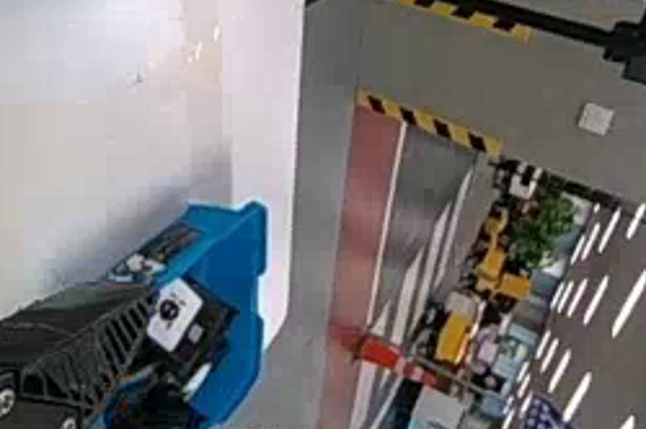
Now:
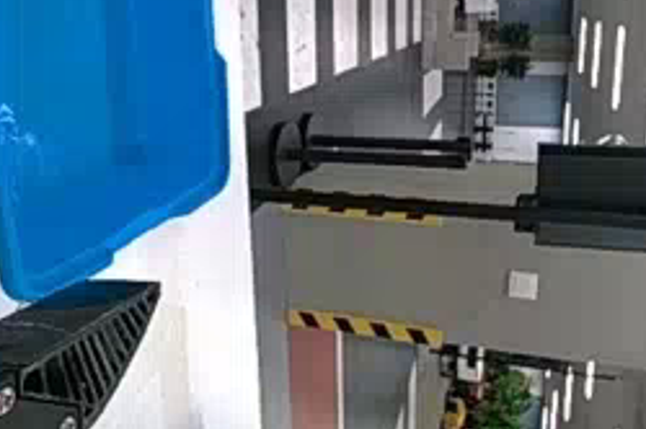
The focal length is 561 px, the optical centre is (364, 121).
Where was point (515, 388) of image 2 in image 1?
[560, 212]
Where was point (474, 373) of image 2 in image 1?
[525, 190]
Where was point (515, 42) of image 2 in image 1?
out of view
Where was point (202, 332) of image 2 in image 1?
[241, 68]
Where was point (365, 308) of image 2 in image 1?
[432, 105]
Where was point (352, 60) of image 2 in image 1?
out of view
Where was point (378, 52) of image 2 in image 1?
out of view
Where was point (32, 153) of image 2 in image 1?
out of view
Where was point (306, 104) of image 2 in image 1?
out of view
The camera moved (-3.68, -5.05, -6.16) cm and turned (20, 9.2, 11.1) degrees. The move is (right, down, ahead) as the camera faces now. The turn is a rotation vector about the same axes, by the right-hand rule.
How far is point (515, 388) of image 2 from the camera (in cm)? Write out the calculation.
In image 1: (560, 212)
Lens distortion: small
With the camera's turn undone = (560, 212) rotated by (-20, -9.2, -11.1) degrees = (514, 388)
Disparity in x = 514 - 515 = -1 px, too small to triangulate
Depth by eye ~ 931.2 cm
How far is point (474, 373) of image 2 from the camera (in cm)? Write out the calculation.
In image 1: (525, 190)
Lens distortion: small
With the camera's turn undone = (525, 190) rotated by (-20, -9.2, -11.1) degrees = (473, 372)
Disparity in x = 473 - 474 = -1 px, too small to triangulate
Depth by eye ~ 906.1 cm
